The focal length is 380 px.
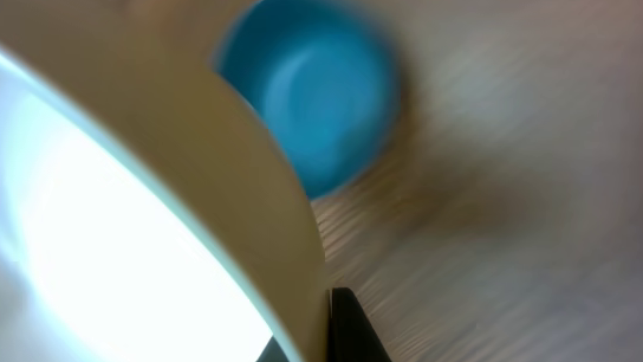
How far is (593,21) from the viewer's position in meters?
0.24

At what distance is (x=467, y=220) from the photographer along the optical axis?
0.29 meters

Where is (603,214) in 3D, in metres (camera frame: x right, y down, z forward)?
(0.184, 0.022, 0.248)

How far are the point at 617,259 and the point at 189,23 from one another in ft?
1.45

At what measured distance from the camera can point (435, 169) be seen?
29.9cm

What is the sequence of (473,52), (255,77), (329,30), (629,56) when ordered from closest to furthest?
(629,56) → (473,52) → (329,30) → (255,77)

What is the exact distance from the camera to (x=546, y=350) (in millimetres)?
272

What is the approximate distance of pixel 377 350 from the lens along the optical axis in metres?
0.07

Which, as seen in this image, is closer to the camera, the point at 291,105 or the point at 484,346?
the point at 484,346

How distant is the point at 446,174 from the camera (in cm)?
29.6

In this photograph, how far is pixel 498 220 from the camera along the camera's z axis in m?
0.28

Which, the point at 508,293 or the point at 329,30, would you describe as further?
the point at 329,30

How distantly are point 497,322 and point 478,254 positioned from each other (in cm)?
5.1

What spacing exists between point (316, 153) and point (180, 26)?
0.23 metres

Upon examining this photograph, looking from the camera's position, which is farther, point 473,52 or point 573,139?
point 473,52

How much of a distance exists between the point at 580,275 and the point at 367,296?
16.1cm

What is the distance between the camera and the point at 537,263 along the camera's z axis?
27.0 centimetres

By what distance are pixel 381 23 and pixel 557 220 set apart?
199 mm

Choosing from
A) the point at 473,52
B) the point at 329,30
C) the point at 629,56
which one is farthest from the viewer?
the point at 329,30

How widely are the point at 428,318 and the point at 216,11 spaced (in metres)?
0.36

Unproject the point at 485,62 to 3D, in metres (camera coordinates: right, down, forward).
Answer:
(0.119, -0.087, 0.275)

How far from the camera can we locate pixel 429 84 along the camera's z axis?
29.6 centimetres

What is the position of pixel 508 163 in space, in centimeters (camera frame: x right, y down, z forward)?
(13.4, -1.2, 27.4)
